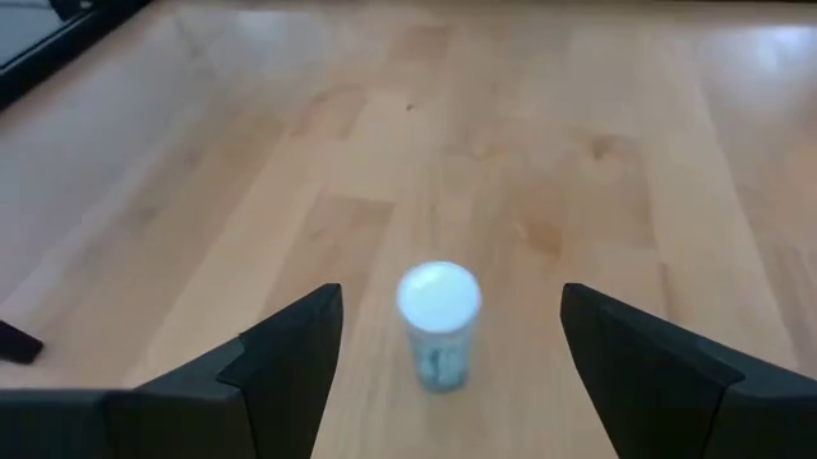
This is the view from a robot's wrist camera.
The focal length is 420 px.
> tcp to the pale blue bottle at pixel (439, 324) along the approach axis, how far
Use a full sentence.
In the gripper's forward direction, the gap from the tips to the pale blue bottle at pixel (439, 324) measures 1.2 centimeters.
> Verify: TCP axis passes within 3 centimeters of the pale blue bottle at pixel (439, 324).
yes
